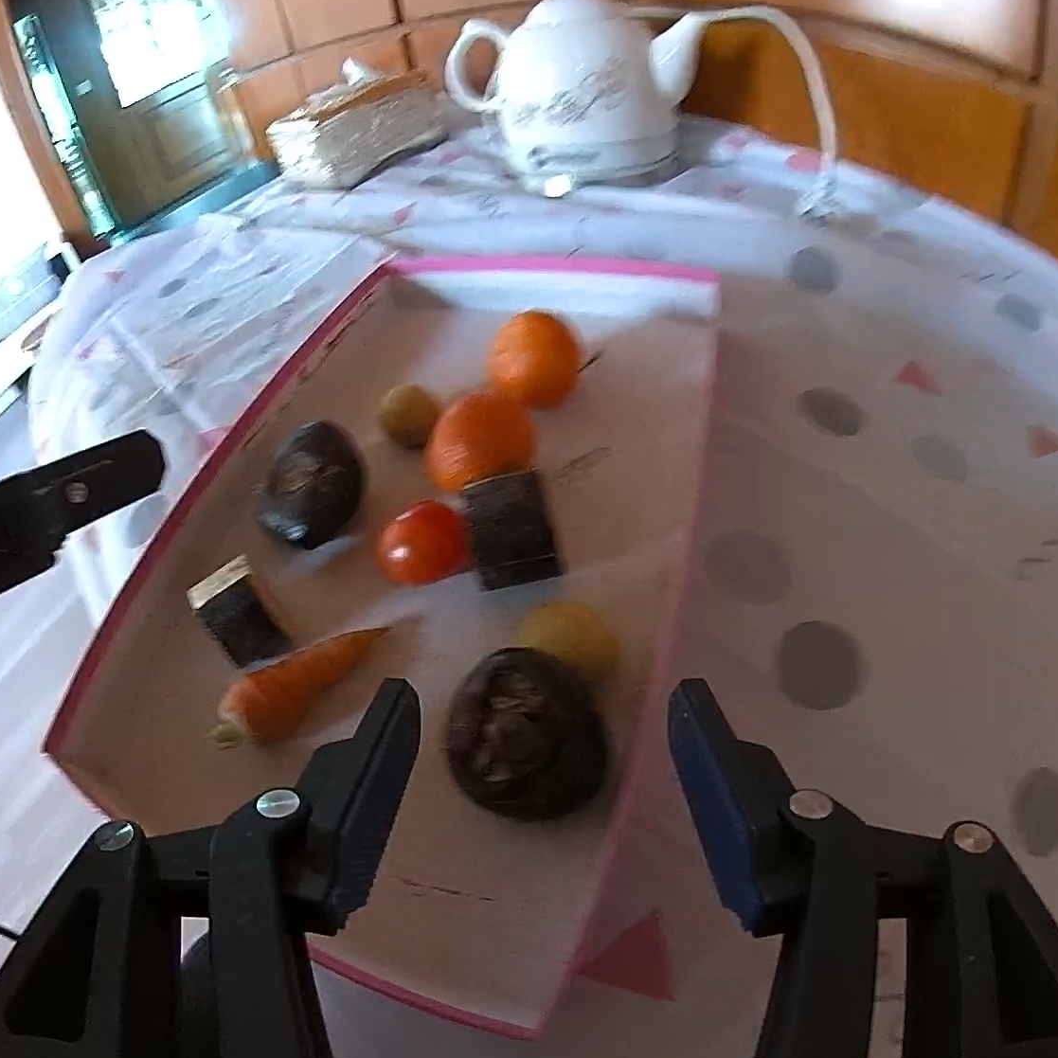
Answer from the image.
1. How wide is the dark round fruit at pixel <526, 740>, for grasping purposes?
Maybe 3.9 cm.
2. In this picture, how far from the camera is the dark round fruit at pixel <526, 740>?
Maybe 13.1 cm.
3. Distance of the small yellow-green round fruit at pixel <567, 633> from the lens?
Roughly 15.7 cm from the viewpoint.
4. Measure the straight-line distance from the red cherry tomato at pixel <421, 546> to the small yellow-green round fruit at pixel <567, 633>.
5.5 cm or so.
